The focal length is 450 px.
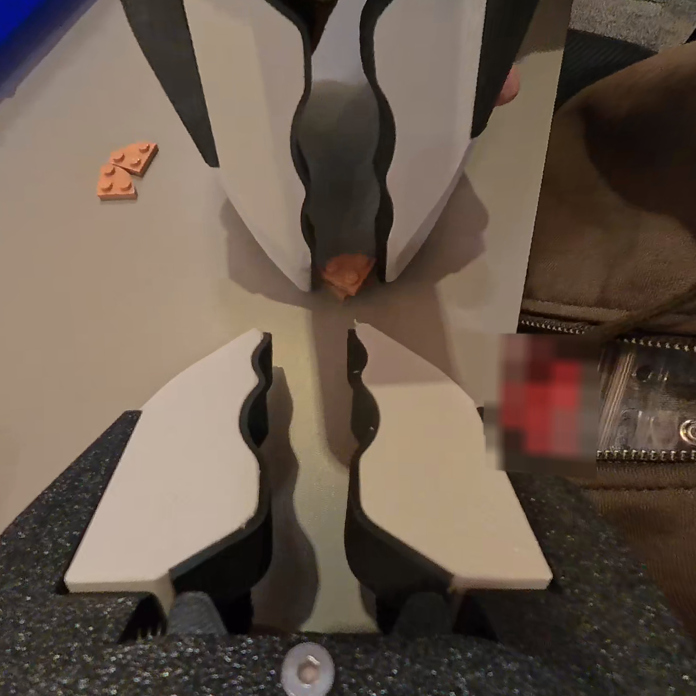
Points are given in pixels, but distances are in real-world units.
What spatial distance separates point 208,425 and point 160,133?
0.546 ft

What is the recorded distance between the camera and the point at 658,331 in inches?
5.88

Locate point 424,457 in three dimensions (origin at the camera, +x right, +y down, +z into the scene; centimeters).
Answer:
(1.3, 2.0, 8.3)

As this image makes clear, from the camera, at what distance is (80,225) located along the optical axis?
180mm

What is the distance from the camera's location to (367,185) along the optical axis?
19.1 centimetres

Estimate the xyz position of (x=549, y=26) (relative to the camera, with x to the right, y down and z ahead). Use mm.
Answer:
(92, -150, 226)

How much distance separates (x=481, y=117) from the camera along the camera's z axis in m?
0.13

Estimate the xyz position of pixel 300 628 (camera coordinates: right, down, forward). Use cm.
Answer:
(-1.6, 8.5, 13.2)

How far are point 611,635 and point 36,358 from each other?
0.18 m

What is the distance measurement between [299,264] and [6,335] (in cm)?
11.7

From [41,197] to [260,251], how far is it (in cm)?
10.0

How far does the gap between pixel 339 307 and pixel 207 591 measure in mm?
119

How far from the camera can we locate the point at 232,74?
0.369 feet

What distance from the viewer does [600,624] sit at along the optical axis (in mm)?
59

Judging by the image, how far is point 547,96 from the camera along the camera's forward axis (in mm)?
210

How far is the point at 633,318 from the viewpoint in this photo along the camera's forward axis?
14.9cm

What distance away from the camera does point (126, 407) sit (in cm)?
15.4

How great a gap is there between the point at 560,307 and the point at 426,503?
126 millimetres
